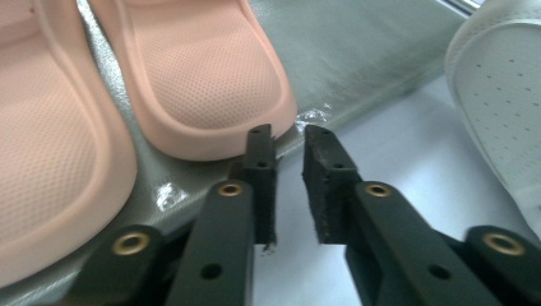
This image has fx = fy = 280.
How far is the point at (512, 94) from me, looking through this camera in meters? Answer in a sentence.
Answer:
The distance from the camera to the point at (512, 94) is 0.122 m.
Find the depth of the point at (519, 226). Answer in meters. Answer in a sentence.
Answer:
Measured from the camera, the point at (519, 226) is 0.153 m away.
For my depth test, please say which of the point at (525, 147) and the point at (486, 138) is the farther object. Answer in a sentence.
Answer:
Of the point at (525, 147) and the point at (486, 138), the one sitting further away is the point at (486, 138).
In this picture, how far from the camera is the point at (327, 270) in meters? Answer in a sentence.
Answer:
The camera depth at the point at (327, 270) is 0.129 m.
